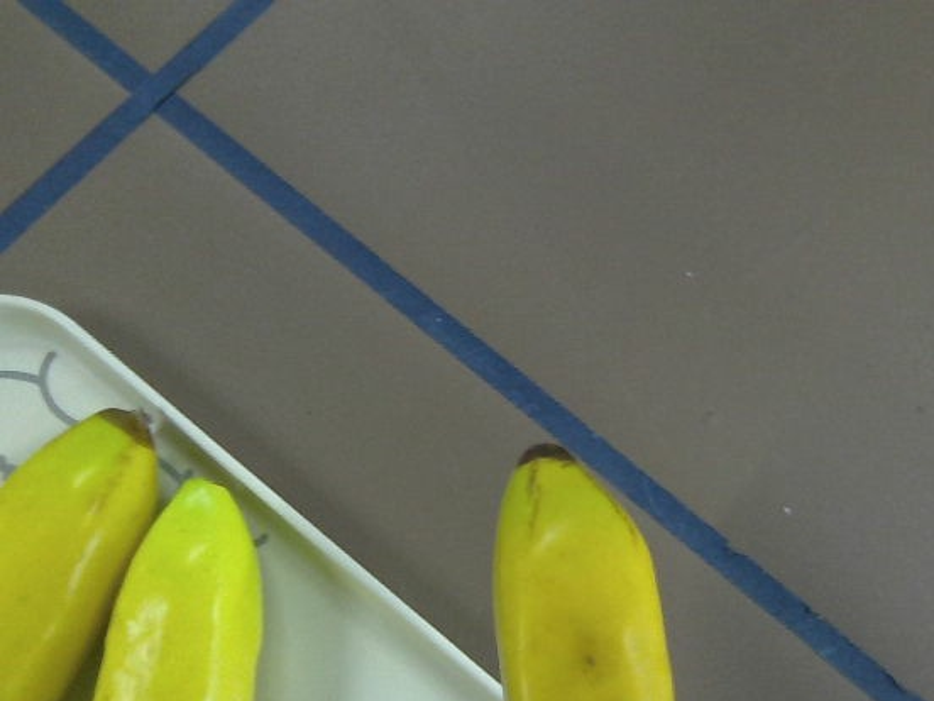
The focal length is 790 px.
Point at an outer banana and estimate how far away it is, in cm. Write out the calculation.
Pixel: (581, 634)
Endpoints: (497, 643), (662, 622)
Span in pixels = √((662 - 497)² + (643 - 622)²) = 166 px
Physical span ≈ 3.3 cm
Depth = focal length × physical span / span in pixels = 790 × 3.3 / 166 = 15.7 cm
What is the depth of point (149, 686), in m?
0.19
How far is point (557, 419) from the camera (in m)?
0.25
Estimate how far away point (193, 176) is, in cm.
25.4
